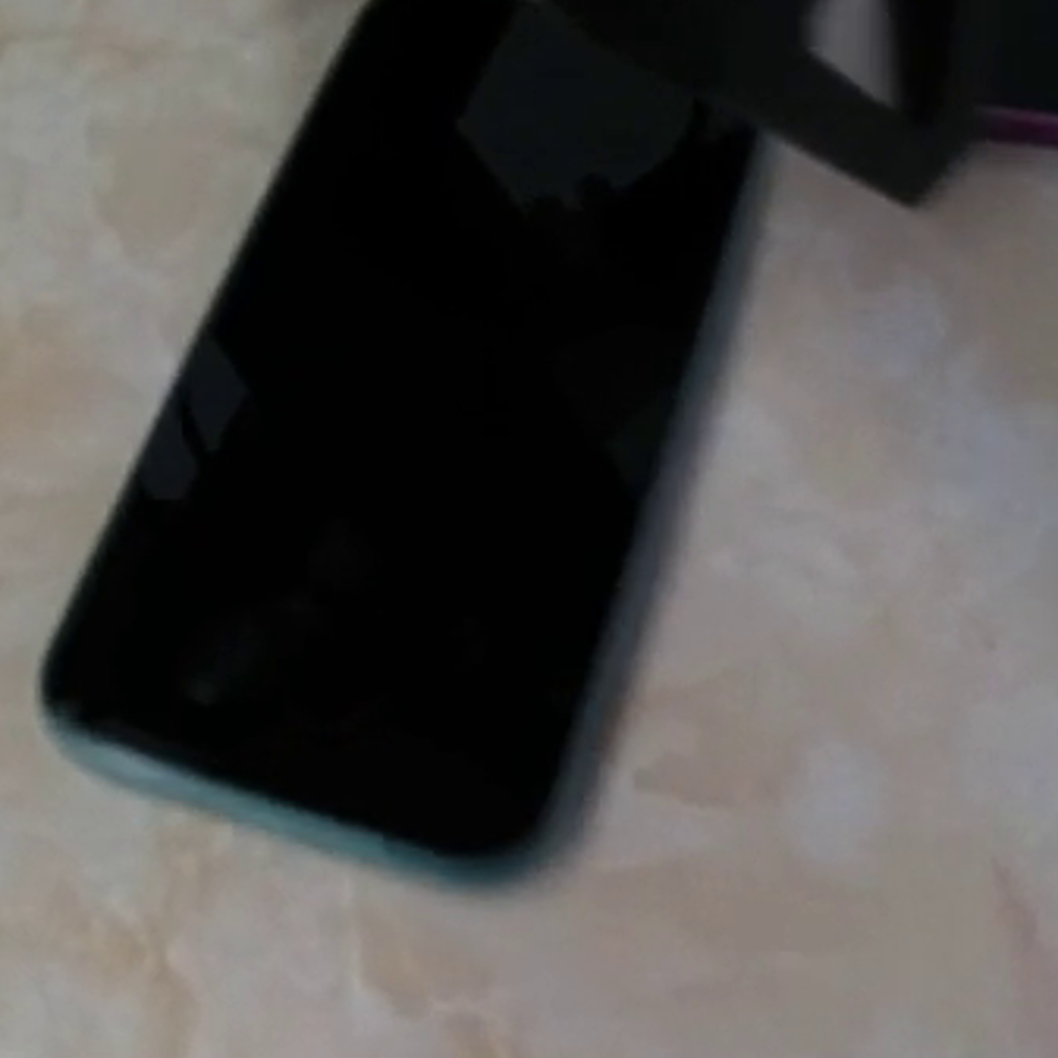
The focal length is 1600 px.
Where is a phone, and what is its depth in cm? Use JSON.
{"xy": [353, 613], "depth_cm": 21.6}
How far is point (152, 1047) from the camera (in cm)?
19.3
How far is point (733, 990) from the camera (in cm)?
19.9
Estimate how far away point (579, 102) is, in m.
0.254
